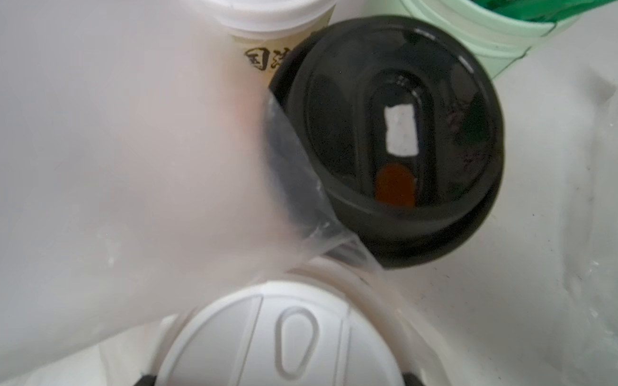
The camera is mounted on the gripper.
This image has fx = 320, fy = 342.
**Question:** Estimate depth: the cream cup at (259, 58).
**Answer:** The cream cup at (259, 58) sits about 15.4 centimetres away.

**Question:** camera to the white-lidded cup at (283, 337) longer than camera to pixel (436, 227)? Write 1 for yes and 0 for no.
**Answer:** 0

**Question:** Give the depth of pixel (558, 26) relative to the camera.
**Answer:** 16.2 centimetres from the camera.

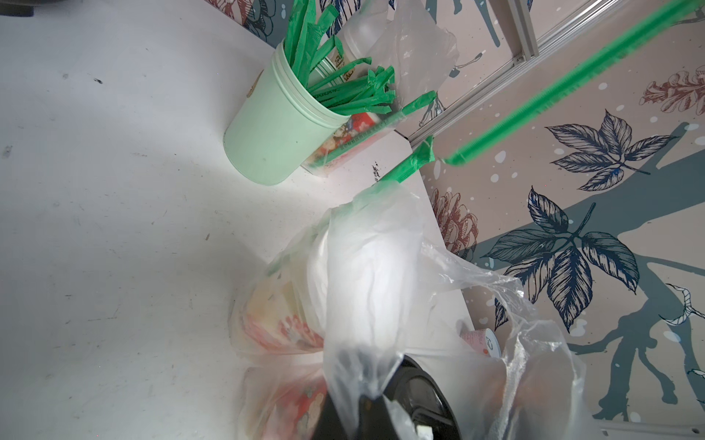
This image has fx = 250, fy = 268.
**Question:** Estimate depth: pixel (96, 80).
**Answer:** Pixel (96, 80) sits about 26.4 centimetres away.

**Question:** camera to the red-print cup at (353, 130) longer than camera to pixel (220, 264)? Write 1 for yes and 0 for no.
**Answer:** 1

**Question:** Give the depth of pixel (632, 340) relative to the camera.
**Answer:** 50.8 centimetres from the camera.

